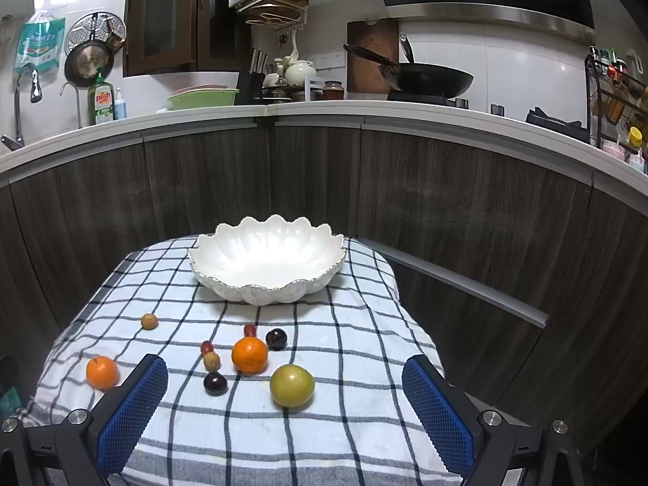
The green fruit located at x=292, y=385 is roughly 1.8 in across.
The depth of the green fruit located at x=292, y=385 is 10.8 in.
Out of the checked cloth located at x=233, y=471 and the white scalloped bowl located at x=269, y=262, the one further from the camera is the white scalloped bowl.
